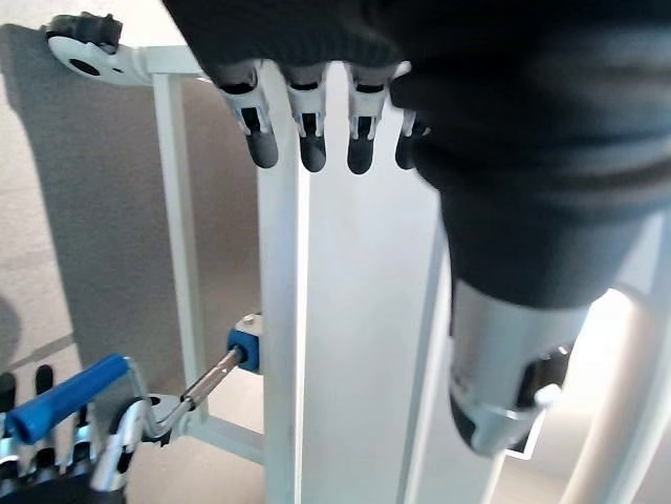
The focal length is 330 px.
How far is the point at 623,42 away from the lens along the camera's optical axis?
35 mm

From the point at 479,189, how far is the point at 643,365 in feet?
0.88

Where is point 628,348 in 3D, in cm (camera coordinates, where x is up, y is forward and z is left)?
(-5.3, 22.7, -19.9)

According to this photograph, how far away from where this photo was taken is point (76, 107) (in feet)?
1.60

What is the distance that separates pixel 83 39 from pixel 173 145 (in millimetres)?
165

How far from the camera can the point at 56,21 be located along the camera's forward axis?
1.436 feet

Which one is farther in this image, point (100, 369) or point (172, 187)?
point (172, 187)

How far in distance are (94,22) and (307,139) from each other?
0.50 m

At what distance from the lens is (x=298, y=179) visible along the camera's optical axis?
274 millimetres

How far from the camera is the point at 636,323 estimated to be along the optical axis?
21.8 centimetres

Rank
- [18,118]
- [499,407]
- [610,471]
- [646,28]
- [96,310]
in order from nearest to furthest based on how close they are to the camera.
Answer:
[646,28], [499,407], [610,471], [18,118], [96,310]

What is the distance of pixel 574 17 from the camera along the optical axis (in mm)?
35

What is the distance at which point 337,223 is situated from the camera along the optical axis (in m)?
0.26

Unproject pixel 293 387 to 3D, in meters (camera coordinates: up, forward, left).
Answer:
(-0.123, 0.347, 0.050)

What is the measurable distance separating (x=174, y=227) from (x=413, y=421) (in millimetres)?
458

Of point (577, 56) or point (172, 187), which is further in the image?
point (172, 187)

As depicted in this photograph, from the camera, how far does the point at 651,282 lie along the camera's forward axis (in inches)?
8.11

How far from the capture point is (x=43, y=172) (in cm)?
46.6

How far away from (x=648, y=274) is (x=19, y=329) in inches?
27.97

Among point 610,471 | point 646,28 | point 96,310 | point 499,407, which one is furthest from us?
point 96,310

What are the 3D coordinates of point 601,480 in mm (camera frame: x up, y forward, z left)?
(-166, 261, -208)

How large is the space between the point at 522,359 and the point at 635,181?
0.102ft

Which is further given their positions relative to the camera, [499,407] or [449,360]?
[449,360]
